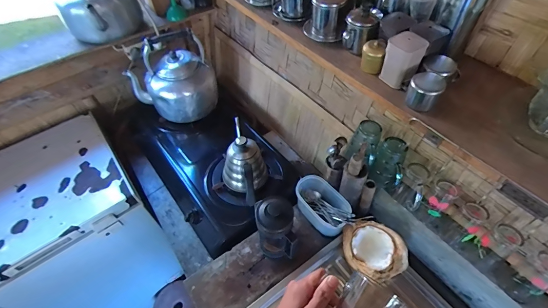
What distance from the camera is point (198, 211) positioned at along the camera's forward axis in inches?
34.74

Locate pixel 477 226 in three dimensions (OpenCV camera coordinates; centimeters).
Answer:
(42.2, 14.9, 59.3)

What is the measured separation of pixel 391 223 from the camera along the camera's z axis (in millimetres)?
791

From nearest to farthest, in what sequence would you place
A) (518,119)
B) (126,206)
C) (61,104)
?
(518,119) → (126,206) → (61,104)

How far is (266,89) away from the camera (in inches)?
44.04

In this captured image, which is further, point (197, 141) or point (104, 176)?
point (197, 141)

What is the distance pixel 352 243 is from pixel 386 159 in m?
0.23

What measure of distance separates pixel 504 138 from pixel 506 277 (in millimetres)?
348

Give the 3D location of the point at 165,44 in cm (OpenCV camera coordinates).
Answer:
(-43.6, -44.2, 115.6)

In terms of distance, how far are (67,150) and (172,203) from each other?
494 millimetres

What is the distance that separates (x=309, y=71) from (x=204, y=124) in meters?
0.47

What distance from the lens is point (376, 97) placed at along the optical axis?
50.3 centimetres

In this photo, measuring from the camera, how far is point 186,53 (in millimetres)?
1032

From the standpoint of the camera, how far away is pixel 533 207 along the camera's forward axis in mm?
367

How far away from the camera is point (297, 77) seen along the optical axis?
0.98 metres

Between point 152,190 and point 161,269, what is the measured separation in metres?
0.52

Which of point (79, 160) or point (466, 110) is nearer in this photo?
point (466, 110)

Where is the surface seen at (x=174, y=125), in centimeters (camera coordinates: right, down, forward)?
(-39.0, -11.2, 112.6)

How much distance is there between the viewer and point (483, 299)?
0.63m

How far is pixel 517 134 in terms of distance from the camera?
16.34 inches

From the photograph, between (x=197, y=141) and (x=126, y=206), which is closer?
(x=126, y=206)

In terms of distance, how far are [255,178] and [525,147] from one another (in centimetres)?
62.3

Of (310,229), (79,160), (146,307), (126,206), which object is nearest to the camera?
(310,229)
